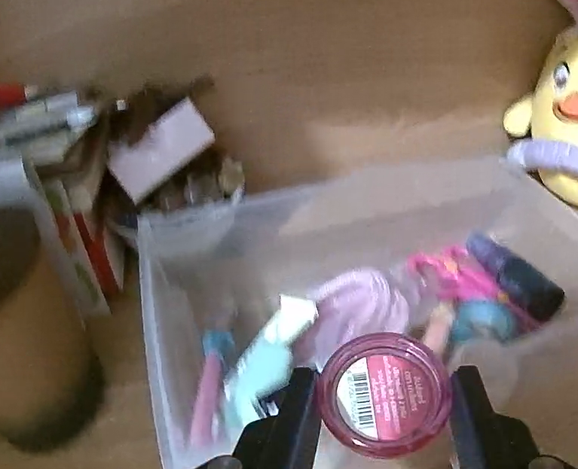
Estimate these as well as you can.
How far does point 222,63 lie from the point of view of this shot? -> Roughly 35.5 cm.
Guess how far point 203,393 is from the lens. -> The depth is 20.6 cm.
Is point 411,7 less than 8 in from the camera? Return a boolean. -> false
